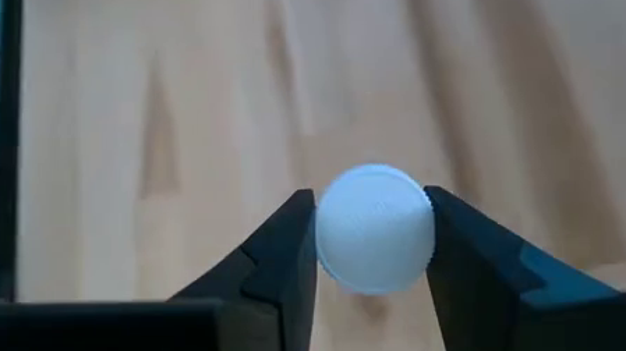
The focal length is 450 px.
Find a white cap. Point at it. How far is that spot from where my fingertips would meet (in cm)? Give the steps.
Where the fingertips would meet: at (372, 207), depth ~ 10.9 cm
White cap: at (372, 211), depth ~ 9.4 cm
Ahead = object depth - fingertip depth = 9.4 - 10.9 = -1.5 cm
Right of the fingertips ~ -0.1 cm
Down from the fingertips ~ -0.2 cm
Total distance = sqrt(ahead**2 + right**2 + down**2) = sqrt((-1.5)**2 + (-0.1)**2 + (-0.2)**2) = 1.5 cm
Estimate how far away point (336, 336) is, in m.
0.27
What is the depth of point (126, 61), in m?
0.35
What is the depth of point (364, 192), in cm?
9.5
